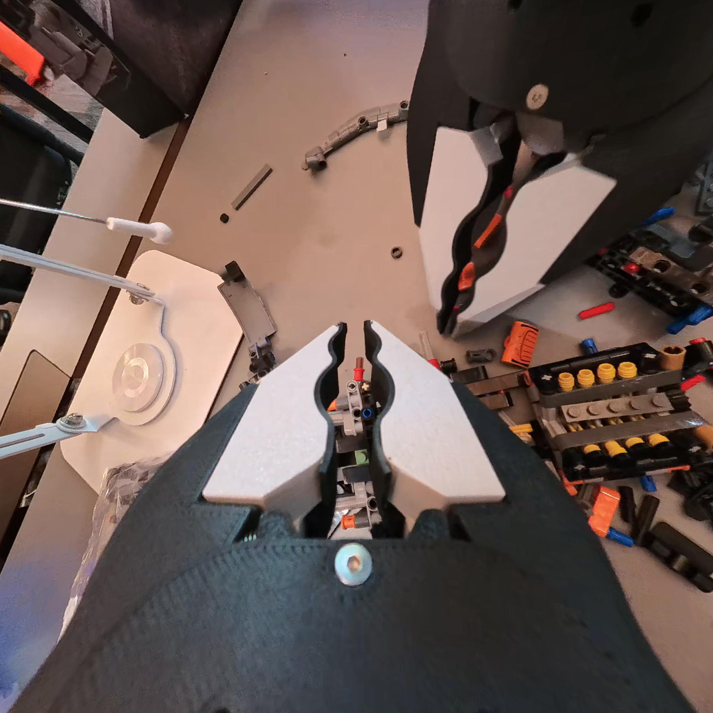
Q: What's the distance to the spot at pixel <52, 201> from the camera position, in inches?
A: 34.0 in
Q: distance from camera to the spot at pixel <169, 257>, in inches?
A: 11.3 in
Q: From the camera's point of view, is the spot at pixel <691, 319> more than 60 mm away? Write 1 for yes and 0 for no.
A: 1
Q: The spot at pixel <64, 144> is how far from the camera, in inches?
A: 34.5 in
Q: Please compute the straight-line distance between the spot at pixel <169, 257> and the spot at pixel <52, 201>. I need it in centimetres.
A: 96.9 cm
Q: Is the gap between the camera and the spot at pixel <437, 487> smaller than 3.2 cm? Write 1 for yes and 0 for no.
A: 0
